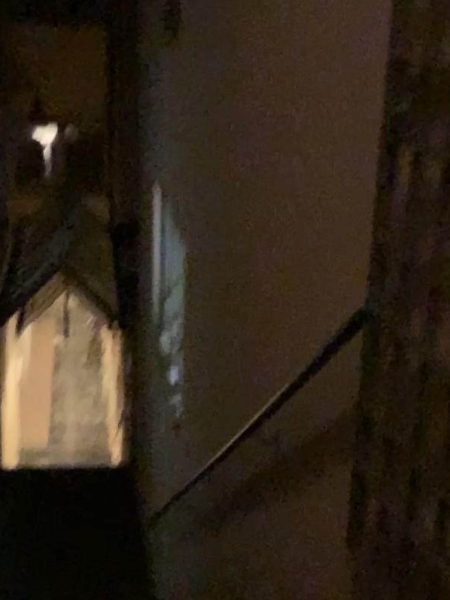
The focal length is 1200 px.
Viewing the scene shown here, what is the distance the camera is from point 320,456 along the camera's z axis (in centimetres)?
392

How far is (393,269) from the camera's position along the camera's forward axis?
2542mm

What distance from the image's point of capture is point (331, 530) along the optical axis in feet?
12.9

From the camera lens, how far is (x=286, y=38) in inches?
159

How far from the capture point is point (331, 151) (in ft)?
12.6

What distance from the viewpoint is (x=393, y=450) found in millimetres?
2518

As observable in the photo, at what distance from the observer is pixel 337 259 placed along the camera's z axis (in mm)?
3805
